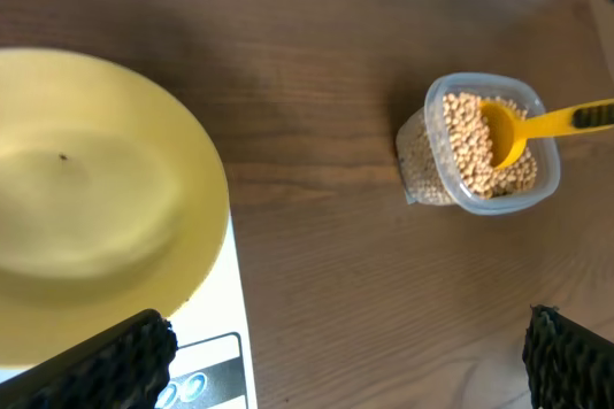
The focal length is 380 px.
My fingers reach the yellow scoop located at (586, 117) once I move 18 cm right, 1 cm up and 21 cm forward.
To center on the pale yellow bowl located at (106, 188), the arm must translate left.
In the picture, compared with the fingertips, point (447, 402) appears lower.
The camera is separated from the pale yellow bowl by 18 cm.
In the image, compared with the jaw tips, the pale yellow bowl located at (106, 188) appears higher.
